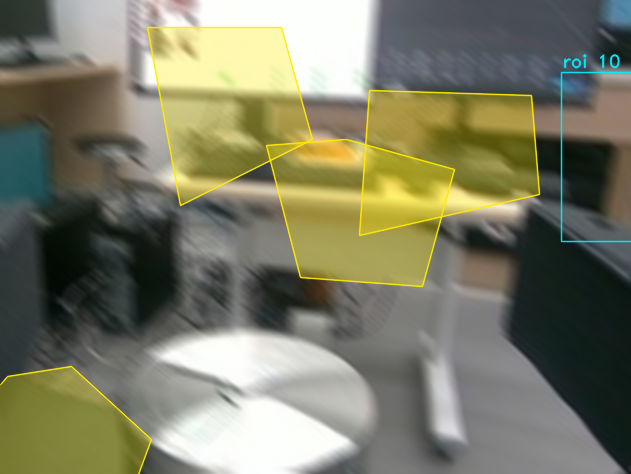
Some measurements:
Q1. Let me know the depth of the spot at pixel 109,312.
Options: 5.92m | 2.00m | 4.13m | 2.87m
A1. 2.00m

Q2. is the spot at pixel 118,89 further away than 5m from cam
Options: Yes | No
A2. No

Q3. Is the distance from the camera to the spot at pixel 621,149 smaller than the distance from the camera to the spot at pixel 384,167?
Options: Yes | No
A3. No

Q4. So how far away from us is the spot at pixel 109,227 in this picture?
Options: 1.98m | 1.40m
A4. 1.98m

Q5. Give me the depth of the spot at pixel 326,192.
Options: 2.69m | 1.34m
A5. 1.34m

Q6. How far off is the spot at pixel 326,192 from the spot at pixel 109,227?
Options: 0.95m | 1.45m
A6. 0.95m

